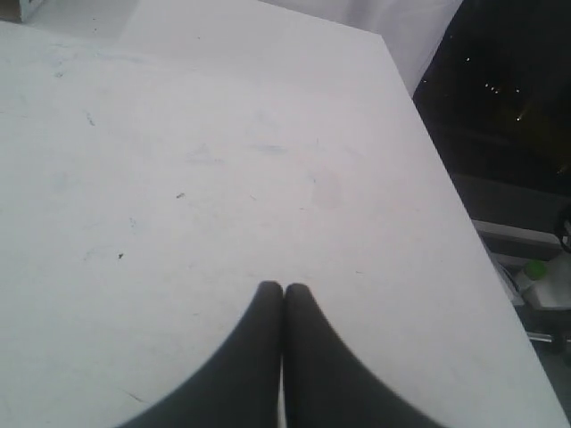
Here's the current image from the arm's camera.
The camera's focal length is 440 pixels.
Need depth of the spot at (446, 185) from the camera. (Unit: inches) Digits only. 14.9
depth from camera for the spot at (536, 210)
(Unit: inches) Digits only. 63.5
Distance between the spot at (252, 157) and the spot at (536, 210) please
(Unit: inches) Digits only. 62.8
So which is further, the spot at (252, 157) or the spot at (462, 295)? spot at (252, 157)
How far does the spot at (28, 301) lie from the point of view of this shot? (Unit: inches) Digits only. 8.0
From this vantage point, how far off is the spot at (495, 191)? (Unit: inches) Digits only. 64.2
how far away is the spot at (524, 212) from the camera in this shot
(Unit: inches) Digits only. 62.5
